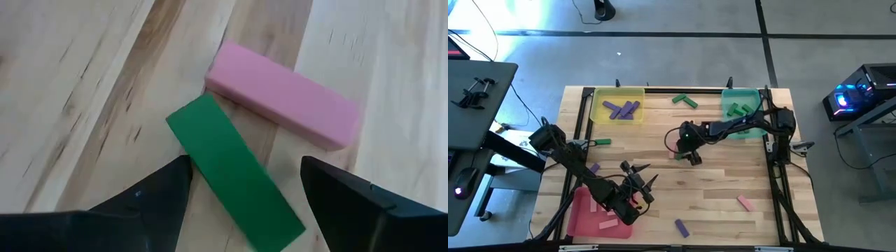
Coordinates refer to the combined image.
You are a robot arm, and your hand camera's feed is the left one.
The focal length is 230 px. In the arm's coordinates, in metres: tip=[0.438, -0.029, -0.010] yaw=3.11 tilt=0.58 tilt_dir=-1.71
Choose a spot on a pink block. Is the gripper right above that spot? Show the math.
Pink block: at (284, 101)
Going straight down, the gripper lands at: (249, 165)
Error right in the image ≈ 0.010 m
Error up in the image ≈ 0.024 m
Image right, in the arm's axes = (cos(yaw), sin(yaw)) = (cos(3.11), sin(3.11)) = (-1.000, 0.032)
Image up, in the arm's axes = (-sin(yaw), cos(yaw)) = (-0.032, -1.000)
Move = error right × image right + error up × image up = 0.010 × (-1.000, 0.032) + 0.024 × (-0.032, -1.000) = (-0.011, -0.024) m
New position = tip + move = (0.438, -0.029) + (-0.011, -0.024) = (0.427, -0.053) m
Length of the move = √((-0.011)² + (-0.024)²) = 0.026 m
Lined up (within 0.02 m)? 0.026 ≥ 0.02, so no
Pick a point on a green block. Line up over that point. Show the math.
Green block: at (234, 171)
Going straight down, the gripper lands at: (249, 165)
Error right in the image ≈ -0.010 m
Error up in the image ≈ -0.003 m
Image right, in the arm's axes = (cos(yaw), sin(yaw)) = (cos(3.11), sin(3.11)) = (-1.000, 0.032)
Image up, in the arm's axes = (-sin(yaw), cos(yaw)) = (-0.032, -1.000)
Move = error right × image right + error up × image up = -0.010 × (-1.000, 0.032) + (-0.003) × (-0.032, -1.000) = (0.010, 0.003) m
New position = tip + move = (0.438, -0.029) + (0.010, 0.003) = (0.448, -0.026) m
Length of the move = √(0.010² + 0.003²) = 0.010 m
Lined up already (within 0.02 m)? 0.010 < 0.02, so yes
